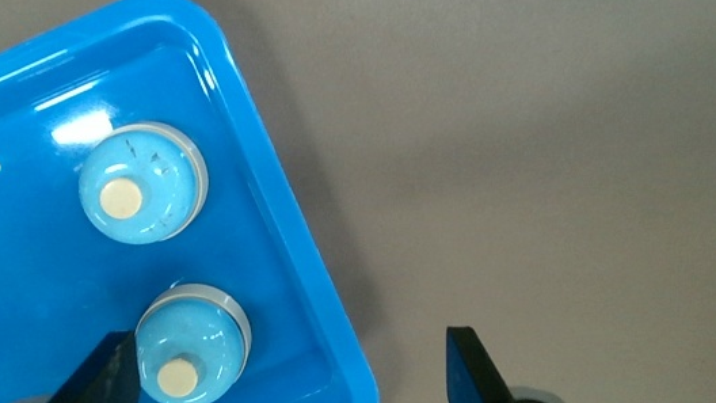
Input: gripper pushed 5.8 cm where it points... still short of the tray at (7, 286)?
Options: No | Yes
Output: Yes
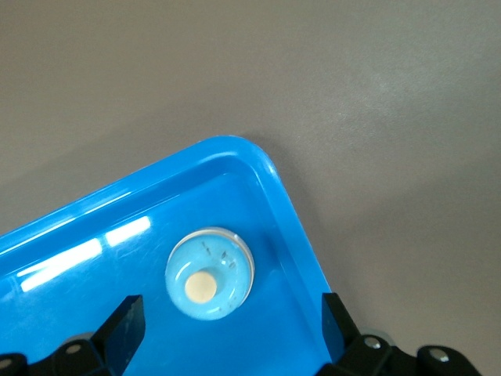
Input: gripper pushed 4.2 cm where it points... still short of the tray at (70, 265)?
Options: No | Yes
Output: Yes
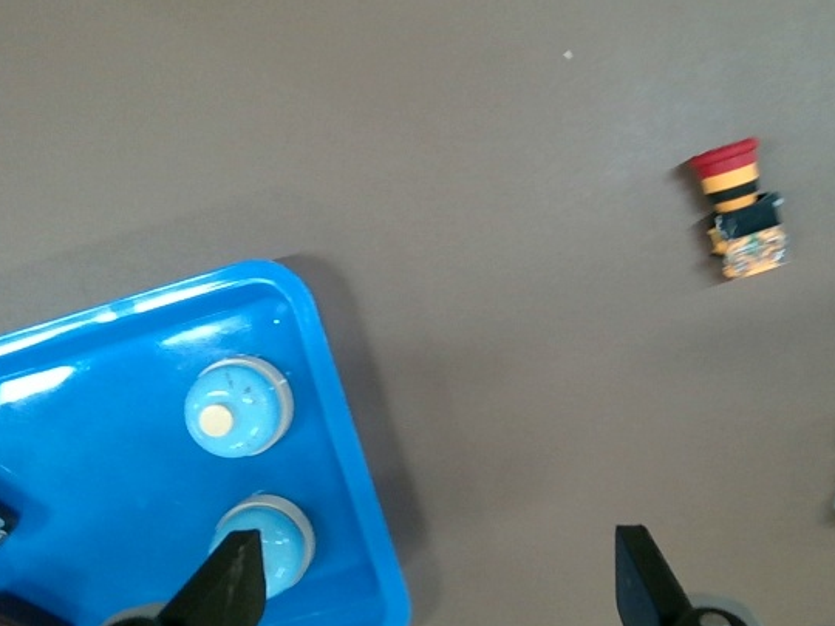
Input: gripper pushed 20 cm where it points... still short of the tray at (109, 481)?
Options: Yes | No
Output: Yes
